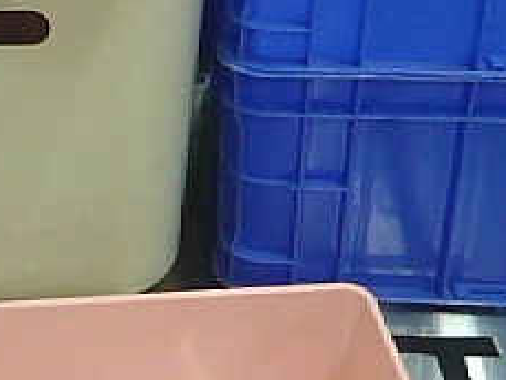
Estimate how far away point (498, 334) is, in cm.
67.5
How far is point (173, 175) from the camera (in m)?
0.66
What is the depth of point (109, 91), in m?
0.61
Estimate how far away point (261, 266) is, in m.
0.68
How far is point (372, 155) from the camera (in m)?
0.64
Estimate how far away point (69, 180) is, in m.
0.64
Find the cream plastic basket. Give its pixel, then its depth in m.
(32, 138), 0.626 m
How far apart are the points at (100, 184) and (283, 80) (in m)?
0.12
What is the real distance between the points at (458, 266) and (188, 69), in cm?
21.4
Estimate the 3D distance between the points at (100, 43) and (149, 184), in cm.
9.9
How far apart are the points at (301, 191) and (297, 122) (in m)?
0.05
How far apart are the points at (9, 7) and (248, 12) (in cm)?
13.4
